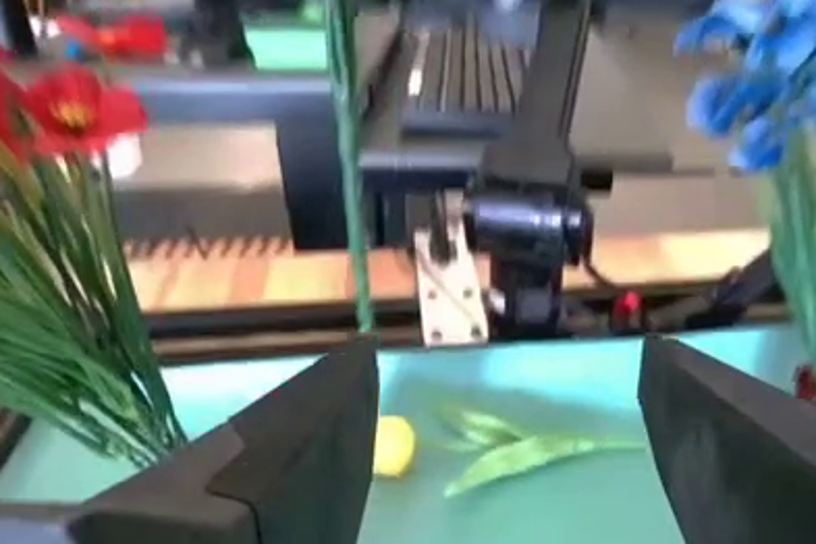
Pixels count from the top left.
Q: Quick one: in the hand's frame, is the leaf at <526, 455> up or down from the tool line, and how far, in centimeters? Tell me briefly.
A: It's 21.4 centimeters down in the gripper's frame.
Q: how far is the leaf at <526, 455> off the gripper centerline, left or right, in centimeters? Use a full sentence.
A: The left-right offset of the leaf at <526, 455> with respect to the end effector is 3.6 centimeters right.
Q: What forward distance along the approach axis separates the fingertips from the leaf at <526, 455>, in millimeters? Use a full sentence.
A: Along where the gripper points, the separation between its tips and the leaf at <526, 455> is 258 millimeters.
